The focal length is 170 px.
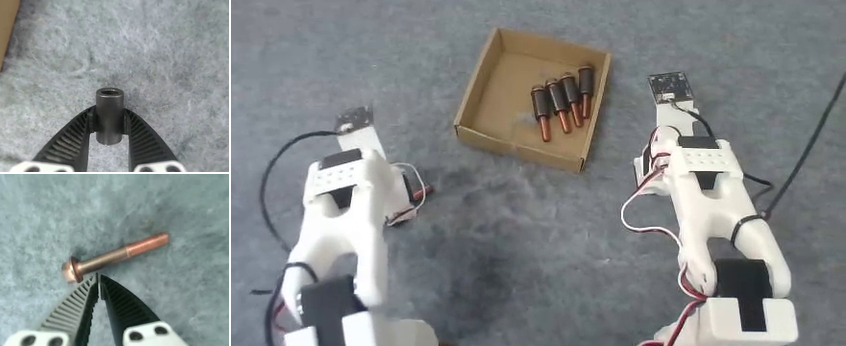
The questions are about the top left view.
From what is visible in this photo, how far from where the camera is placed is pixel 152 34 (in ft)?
0.39

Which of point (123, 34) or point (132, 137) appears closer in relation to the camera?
point (132, 137)

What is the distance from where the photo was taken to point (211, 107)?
0.13 metres

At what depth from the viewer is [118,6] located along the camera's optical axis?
11.6 centimetres

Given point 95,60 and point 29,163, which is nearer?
point 29,163

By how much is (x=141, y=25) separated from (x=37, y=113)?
0.333 ft

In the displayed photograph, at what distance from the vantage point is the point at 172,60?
12.2 centimetres

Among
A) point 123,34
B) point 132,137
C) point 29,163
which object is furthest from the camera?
point 123,34

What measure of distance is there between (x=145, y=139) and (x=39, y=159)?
5.3cm

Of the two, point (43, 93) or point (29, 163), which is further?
point (43, 93)

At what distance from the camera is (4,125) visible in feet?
0.44

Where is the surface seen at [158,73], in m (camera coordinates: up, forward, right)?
(0.009, 0.124, 0.033)

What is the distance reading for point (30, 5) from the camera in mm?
117

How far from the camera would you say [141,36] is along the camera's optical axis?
0.12m

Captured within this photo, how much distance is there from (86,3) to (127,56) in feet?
0.15

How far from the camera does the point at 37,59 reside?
0.405 ft

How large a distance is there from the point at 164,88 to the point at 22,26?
0.361ft

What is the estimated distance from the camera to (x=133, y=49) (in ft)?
0.40

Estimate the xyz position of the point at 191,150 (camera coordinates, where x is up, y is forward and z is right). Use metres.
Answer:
(-0.052, 0.136, 0.063)

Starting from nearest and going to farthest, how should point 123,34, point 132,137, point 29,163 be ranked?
1. point 29,163
2. point 132,137
3. point 123,34

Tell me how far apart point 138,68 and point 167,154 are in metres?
0.06

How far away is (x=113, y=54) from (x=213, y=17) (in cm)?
7.4

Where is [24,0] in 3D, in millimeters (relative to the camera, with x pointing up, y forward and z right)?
(57, 116, -61)
